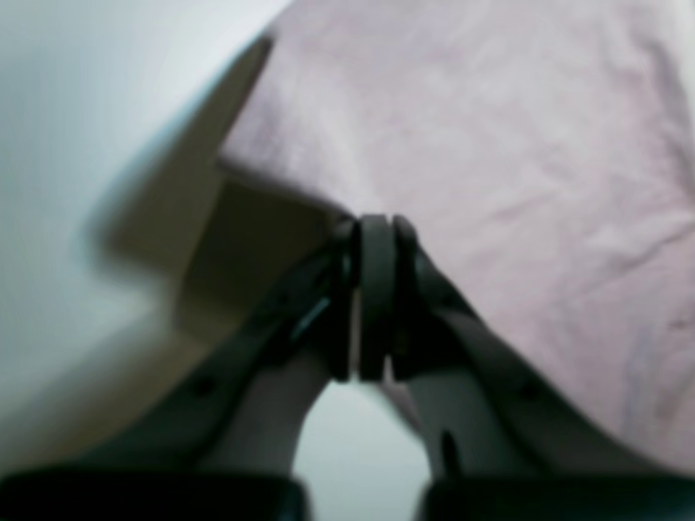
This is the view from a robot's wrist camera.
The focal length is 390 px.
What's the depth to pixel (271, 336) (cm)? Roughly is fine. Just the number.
8

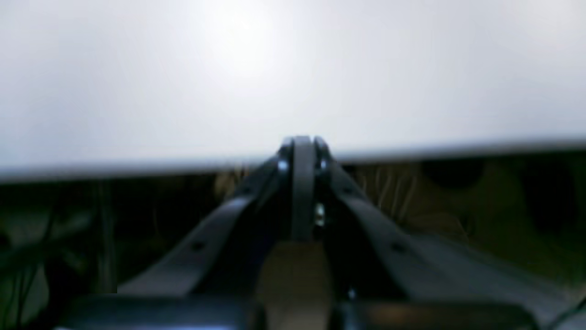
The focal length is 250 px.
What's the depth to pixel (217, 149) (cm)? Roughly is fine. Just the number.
17

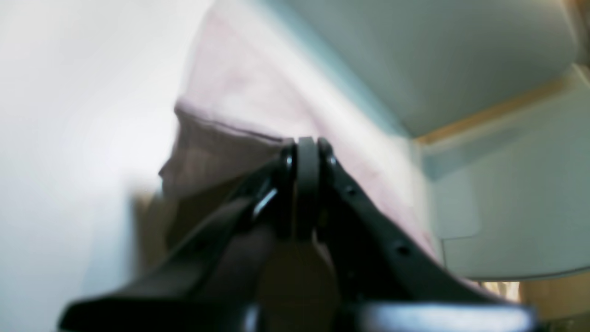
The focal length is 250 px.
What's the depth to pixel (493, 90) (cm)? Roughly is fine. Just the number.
66

